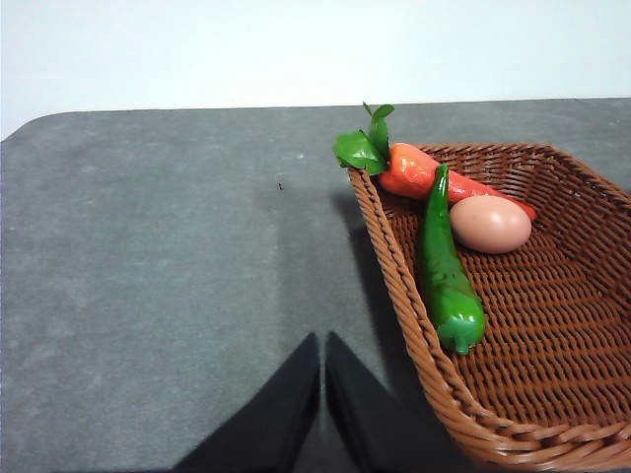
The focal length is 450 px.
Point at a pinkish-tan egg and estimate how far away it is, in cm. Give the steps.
Location: (489, 224)
Endpoints: (452, 224), (530, 224)
Size in the image = 530 - 452 = 78 px
Actual size ≈ 5.8 cm
Distance from the camera = focal length · actual size / size in the image = 450 · 5.8 / 78 = 33.5 cm
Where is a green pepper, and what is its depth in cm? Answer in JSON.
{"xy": [452, 303], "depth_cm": 25.8}
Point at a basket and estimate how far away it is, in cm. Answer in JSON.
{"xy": [537, 398], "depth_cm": 24.6}
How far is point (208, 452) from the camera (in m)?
0.070
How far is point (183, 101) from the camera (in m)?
0.689
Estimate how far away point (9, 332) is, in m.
0.290
